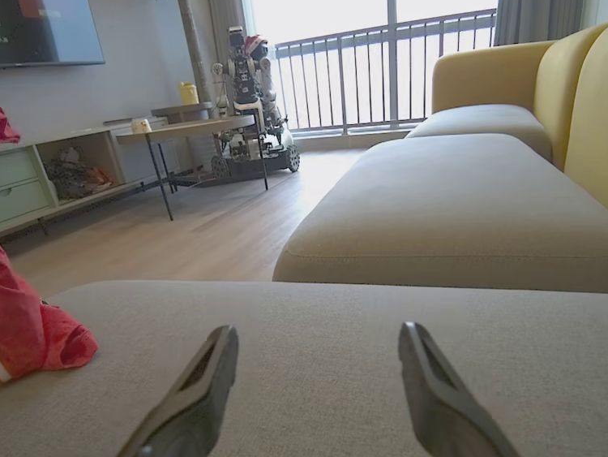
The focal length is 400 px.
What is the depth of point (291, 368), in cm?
30.0
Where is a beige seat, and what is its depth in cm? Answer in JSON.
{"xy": [452, 211], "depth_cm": 67.5}
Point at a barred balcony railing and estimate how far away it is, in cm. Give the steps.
Position in the image: (352, 75)
Edges: (381, 26), (398, 125)
Size in the image = sqrt((398 - 381)^2 + (125 - 26)^2) = 100 px
Actual size ≈ 74.0 cm
Depth = focal length * actual size / size in the image = 400 * 74.0 / 100 = 296.0 cm
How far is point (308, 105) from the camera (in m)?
3.479
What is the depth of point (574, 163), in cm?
112.8
